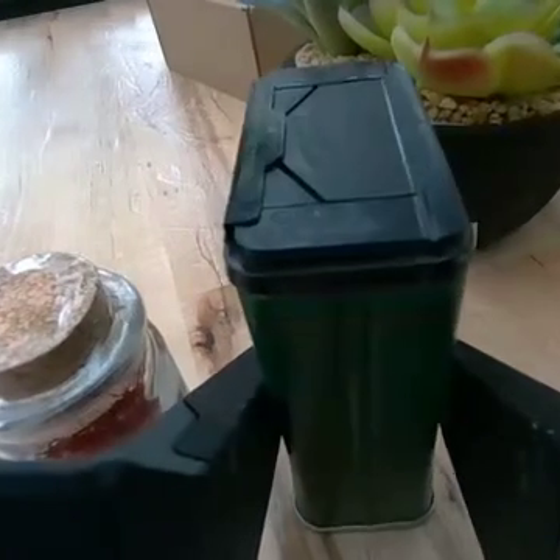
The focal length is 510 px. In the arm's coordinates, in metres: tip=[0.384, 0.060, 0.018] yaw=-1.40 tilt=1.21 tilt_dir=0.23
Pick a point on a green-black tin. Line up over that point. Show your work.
Green-black tin: pixel (347, 296)
Spot straight below the gripper: (363, 366)
Error right in the picture ≈ -0.001 m
Error up in the picture ≈ -0.020 m, after correcting for the viewing angle (in raw pixels, the point is above the landing spot)
Picture right, in the arm's axes = (cos(yaw), sin(yaw)) = (cos(-1.40), sin(-1.40)) = (0.170, -0.985)
Picture up, in the arm's axes = (-sin(yaw), cos(yaw)) = (0.985, 0.170)
Move = error right × picture right + error up × picture up = -0.001 × (0.170, -0.985) + (-0.020) × (0.985, 0.170) = (-0.020, -0.002) m
Goal = tip + move = (0.384, 0.060) + (-0.020, -0.002) = (0.364, 0.058) m
Distance to move = √((-0.020)² + (-0.002)²) = 0.02010 m
Lined up to begin with (within 0.02 m)? 0.02010 ≥ 0.02, so no
